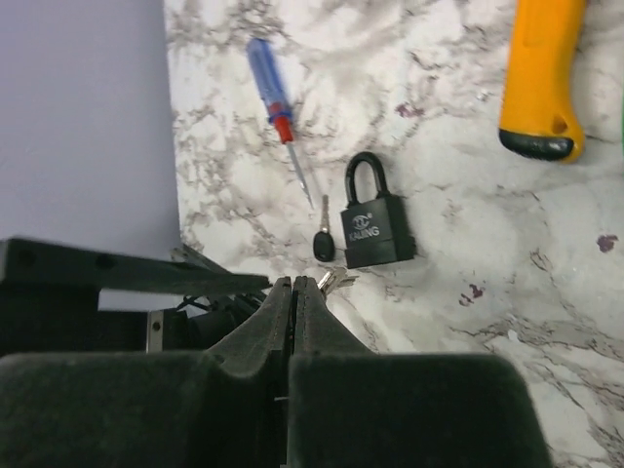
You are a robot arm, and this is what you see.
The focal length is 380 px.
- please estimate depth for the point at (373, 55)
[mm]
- 286mm
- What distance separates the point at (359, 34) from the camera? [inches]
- 11.6in
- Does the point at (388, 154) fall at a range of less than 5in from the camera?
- no
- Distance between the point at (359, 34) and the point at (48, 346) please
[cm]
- 28.9cm
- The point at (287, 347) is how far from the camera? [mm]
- 85mm
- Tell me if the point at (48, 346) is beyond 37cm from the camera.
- no
